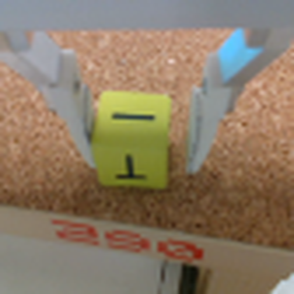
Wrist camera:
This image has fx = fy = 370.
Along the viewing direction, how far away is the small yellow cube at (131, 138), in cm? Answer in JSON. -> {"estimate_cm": 16.2}
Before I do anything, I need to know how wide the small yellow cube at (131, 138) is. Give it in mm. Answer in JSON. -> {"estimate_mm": 32}
